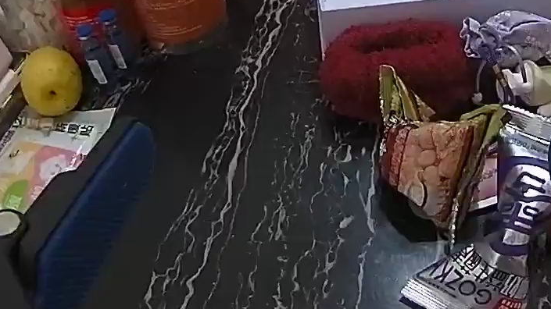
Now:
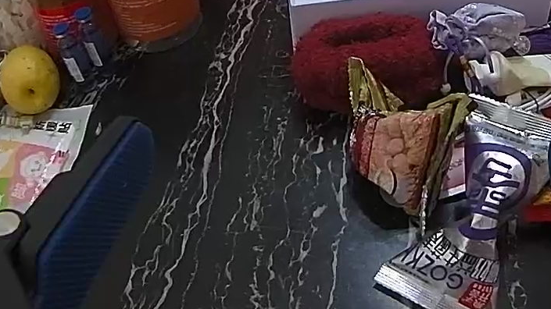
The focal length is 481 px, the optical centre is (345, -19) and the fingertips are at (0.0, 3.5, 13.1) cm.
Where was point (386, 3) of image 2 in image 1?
[417, 9]
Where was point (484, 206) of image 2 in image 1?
[516, 221]
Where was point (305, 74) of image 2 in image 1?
[334, 81]
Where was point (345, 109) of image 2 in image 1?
[373, 117]
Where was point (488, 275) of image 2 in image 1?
[517, 291]
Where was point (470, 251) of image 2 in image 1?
[500, 267]
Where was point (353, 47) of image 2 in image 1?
[384, 55]
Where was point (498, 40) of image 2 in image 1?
[531, 48]
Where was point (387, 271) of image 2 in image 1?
[414, 284]
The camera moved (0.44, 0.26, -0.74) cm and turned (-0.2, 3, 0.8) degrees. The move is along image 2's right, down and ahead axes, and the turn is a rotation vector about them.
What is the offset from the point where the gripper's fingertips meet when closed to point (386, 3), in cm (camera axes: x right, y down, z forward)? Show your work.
In image 1: (417, 9)
Lens distortion: small
Corrected for the turn = (417, 9) rotated by (0.2, -3, -0.8) degrees = (392, 6)
Disparity in x = 392 - 386 = 6 px, too small to triangulate
Estimated depth ~ 35.3 cm
Right of the camera = (x - centre x) * depth / focal length = (386 - 345) * 35.3 / 481 = 3.0 cm
Down from the camera = (y - centre y) * depth / focal length = (3 - (-19)) * 35.3 / 481 = 1.6 cm
From the fingertips = (right, down, depth) - fingertips = (3.0, 1.6, 35.3) - (0.0, 3.5, 13.1) = (3.0, -1.9, 22.2) cm
Would closing now pinch that exact spot? no
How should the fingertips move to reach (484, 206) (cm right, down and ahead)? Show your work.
In image 1: (516, 221)
Lens distortion: too large to triangulate
Estimated depth ~ 20.5 cm
Right of the camera ~ 6.6 cm
Down from the camera ~ 10.8 cm
From the fingertips = (right, down, depth) - fingertips = (6.6, 10.8, 20.5) - (0.0, 3.5, 13.1) = (6.6, 7.3, 7.4) cm
Would closing now pinch that exact spot? no
